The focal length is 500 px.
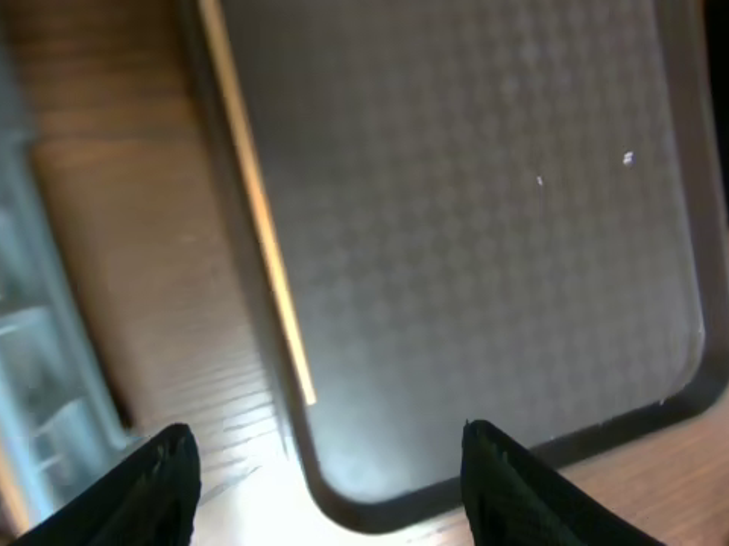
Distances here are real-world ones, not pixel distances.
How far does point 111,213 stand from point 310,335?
0.121 m

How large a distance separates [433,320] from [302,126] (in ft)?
0.432

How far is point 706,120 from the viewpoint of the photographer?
12.88 inches

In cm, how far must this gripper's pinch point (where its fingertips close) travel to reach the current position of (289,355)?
17.7

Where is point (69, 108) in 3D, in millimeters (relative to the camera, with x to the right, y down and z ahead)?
(-144, -80, 228)

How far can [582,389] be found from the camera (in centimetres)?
32.4

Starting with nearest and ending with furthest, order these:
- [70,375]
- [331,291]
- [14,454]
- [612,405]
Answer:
[14,454], [70,375], [331,291], [612,405]

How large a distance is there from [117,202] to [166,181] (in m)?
0.026

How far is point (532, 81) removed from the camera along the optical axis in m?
0.297

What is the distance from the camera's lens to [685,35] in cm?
31.9

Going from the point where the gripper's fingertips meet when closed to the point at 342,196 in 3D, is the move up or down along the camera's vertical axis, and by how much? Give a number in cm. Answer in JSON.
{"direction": "up", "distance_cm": 7.6}

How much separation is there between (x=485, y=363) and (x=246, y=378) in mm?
141

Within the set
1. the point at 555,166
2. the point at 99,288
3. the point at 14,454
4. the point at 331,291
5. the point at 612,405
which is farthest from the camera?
the point at 612,405

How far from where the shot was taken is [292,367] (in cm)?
26.9

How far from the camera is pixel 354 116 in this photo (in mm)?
269

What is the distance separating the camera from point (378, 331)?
0.281 metres

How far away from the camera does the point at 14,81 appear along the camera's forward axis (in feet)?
0.723

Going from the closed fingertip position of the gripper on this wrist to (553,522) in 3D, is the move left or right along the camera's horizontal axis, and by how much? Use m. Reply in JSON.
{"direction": "right", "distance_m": 0.032}

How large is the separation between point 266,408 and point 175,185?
12.9 cm

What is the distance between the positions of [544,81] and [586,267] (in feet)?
0.381

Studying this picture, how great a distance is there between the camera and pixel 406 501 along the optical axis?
0.963 ft

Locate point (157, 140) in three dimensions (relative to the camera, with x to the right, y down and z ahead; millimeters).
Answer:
(-105, -67, 241)

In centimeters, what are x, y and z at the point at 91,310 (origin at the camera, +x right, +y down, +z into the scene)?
(-13.7, 1.9, 23.7)

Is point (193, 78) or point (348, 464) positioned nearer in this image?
point (193, 78)

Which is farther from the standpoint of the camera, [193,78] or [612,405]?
[612,405]

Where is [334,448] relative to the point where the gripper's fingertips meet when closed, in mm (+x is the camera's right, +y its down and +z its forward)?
(-8, 66, 184)

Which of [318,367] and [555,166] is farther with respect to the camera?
[555,166]
